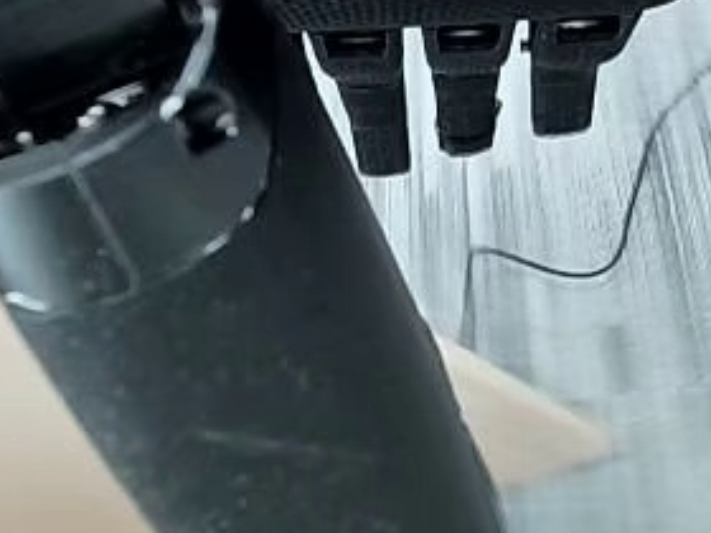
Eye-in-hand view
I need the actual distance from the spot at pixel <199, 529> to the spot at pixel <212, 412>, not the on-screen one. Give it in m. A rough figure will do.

0.02

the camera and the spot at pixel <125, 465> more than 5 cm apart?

yep

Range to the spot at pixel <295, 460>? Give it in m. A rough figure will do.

0.10

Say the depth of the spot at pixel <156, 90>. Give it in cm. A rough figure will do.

7

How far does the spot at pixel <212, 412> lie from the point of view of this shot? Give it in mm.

90

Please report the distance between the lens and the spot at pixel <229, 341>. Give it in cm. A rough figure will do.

8

